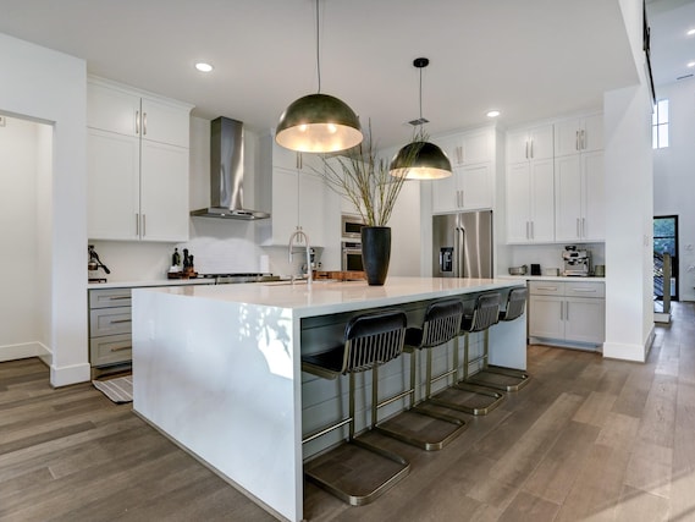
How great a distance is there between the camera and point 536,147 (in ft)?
16.2

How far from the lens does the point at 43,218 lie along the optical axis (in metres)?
4.07

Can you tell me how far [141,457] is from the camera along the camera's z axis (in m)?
2.16

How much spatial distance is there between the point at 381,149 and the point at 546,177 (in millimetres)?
2423

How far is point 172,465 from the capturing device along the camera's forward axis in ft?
6.83

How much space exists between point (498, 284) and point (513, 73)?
6.66 feet

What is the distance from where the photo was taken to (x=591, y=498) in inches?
66.9

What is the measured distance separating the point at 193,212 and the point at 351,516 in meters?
3.86

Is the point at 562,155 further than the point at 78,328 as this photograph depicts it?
Yes

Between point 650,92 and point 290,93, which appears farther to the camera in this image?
point 650,92

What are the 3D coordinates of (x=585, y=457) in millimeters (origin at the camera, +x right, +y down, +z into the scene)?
(1242, 1024, 2043)

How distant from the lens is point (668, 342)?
4.70 meters

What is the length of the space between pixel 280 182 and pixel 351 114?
314 cm

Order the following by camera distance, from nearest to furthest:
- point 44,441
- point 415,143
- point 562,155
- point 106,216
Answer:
1. point 44,441
2. point 415,143
3. point 106,216
4. point 562,155

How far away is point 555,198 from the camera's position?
4.78 metres

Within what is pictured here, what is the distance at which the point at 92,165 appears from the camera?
374cm

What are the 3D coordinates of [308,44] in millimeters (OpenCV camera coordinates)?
(-304, -1698, 3159)

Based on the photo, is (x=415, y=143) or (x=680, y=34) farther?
(x=680, y=34)

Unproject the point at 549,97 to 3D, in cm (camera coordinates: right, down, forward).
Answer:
(213, -173, 415)

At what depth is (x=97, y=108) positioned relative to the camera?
3.77 meters

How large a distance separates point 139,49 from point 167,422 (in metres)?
2.84

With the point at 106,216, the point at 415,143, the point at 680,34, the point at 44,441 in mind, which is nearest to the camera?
the point at 44,441

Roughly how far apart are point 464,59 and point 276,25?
5.15ft
